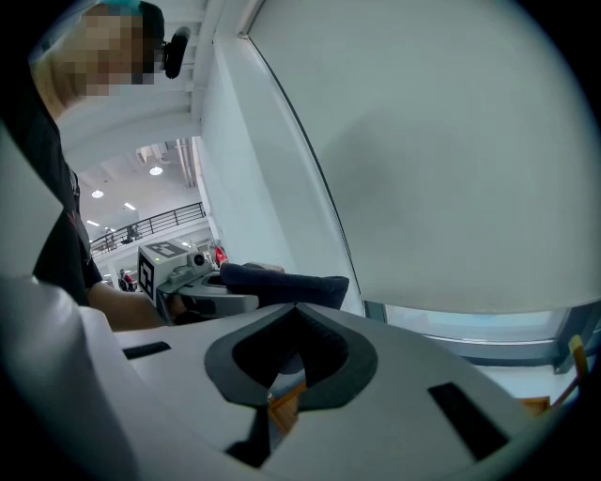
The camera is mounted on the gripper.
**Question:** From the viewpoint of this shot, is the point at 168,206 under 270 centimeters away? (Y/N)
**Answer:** N.

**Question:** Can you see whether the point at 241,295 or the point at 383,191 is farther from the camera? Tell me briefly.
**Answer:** The point at 383,191 is deeper.

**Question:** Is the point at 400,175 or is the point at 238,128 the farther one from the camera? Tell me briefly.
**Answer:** The farther one is the point at 238,128.

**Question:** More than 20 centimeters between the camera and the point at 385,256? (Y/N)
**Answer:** Y.

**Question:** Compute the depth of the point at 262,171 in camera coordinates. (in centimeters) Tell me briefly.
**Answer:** I'd estimate 42.2 centimeters.

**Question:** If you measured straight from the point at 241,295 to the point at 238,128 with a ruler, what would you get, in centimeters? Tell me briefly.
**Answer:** Just about 61.4 centimeters.

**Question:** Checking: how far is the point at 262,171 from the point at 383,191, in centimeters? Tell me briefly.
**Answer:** That's roughly 37.0 centimeters.

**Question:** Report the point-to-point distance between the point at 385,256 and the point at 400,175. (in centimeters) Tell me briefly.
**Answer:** They're about 24.4 centimeters apart.

